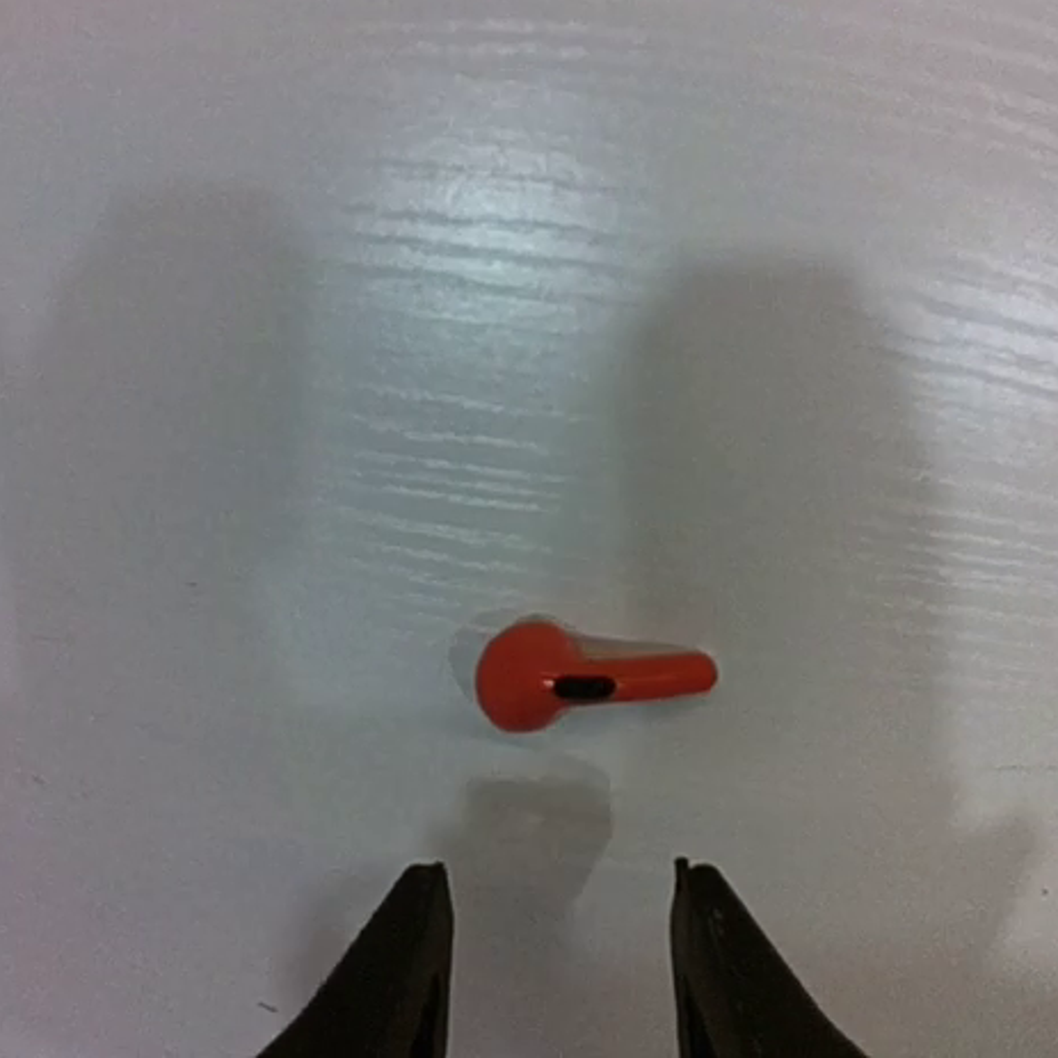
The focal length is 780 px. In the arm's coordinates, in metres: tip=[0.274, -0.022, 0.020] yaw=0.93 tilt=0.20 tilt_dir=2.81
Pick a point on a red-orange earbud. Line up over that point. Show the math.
Red-orange earbud: pixel (576, 677)
Where the gripper would land: (569, 802)
Offset right in the image ~ 0.001 m
Offset up in the image ~ 0.025 m
Image right, in the arm's axes = (cos(yaw), sin(yaw)) = (cos(0.93), sin(0.93)) = (0.598, 0.802)
Image up, in the arm's axes = (-sin(yaw), cos(yaw)) = (-0.802, 0.598)
Move = offset right * image right + offset up * image up = 0.001 * (0.598, 0.802) + 0.025 * (-0.802, 0.598) = (-0.019, 0.016) m
Goal = tip + move = (0.274, -0.022) + (-0.019, 0.016) = (0.255, -0.006) m
Distance to move = sqrt((-0.019)**2 + 0.016**2) = 0.025 m
Lined up already (within 0.02 m)? 0.025 >= 0.02, so no
